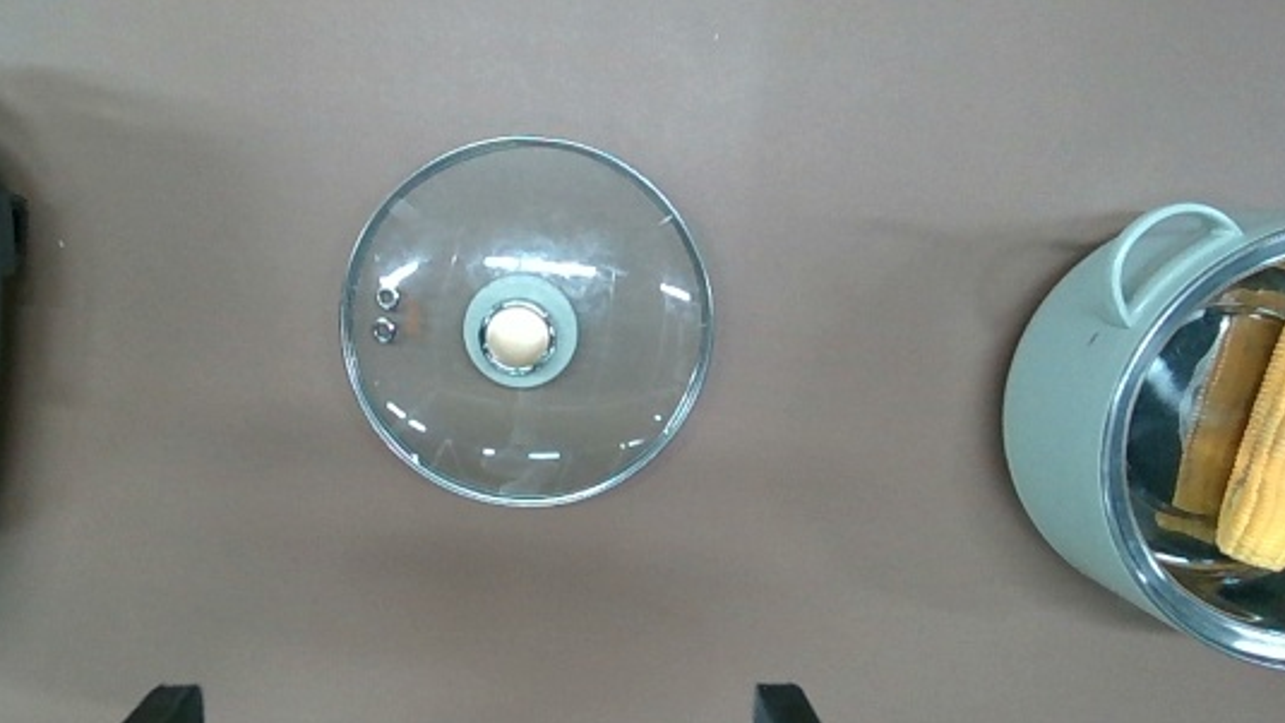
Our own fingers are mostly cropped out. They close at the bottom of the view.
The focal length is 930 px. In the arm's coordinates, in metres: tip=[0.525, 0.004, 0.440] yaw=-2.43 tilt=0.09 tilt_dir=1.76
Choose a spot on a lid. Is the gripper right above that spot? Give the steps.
Lid: pixel (527, 349)
Going straight down, the gripper lands at: (554, 344)
Gap right in the image ≈ -0.016 m
Gap up in the image ≈ 0.000 m
Image right, in the arm's axes = (cos(yaw), sin(yaw)) = (cos(-2.43), sin(-2.43)) = (-0.757, -0.653)
Image up, in the arm's axes = (-sin(yaw), cos(yaw)) = (0.653, -0.757)
Move = gap right × image right + gap up × image up = -0.016 × (-0.757, -0.653) + 0.000 × (0.653, -0.757) = (0.012, 0.010) m
Target = tip + move = (0.525, 0.004) + (0.012, 0.010) = (0.537, 0.014) m
Distance to move = √(0.012² + 0.010²) = 0.016 m
Lined up (within 0.02 m)? 0.016 < 0.02, so yes
